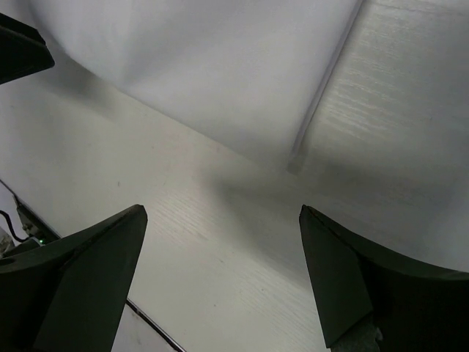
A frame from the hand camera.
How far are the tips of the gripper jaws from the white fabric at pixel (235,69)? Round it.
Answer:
7 cm
